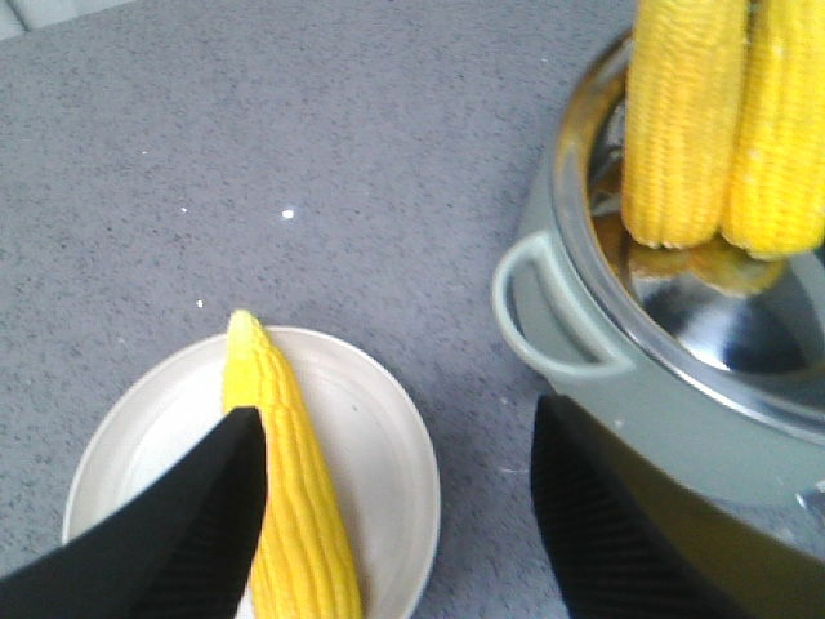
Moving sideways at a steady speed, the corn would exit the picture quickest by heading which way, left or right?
Right
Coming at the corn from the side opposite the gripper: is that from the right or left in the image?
Right
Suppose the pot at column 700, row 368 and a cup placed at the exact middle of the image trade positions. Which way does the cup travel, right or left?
Right
